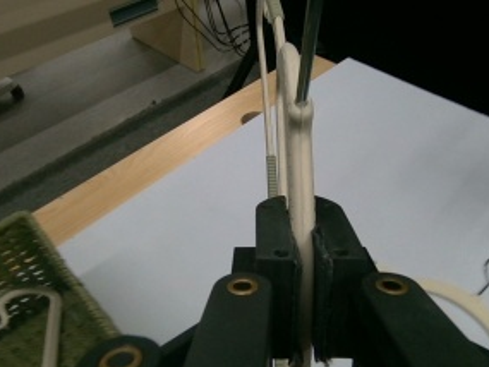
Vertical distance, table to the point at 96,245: 0.000 m.
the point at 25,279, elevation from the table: 0.044 m.
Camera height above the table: 0.378 m.
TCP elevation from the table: 0.286 m.
